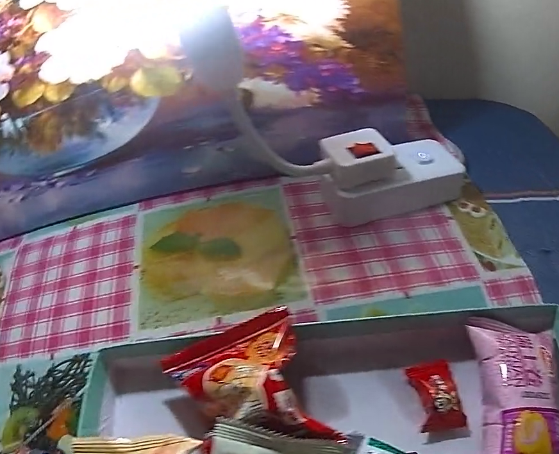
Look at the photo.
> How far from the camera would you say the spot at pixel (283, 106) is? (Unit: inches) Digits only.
12.2
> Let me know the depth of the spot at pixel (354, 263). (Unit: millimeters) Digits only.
270
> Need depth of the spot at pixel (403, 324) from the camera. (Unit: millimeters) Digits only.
209
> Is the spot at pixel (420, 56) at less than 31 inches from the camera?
yes
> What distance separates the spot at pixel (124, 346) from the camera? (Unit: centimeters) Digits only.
20.3
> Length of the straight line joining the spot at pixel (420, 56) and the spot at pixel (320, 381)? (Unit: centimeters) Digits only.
37.3
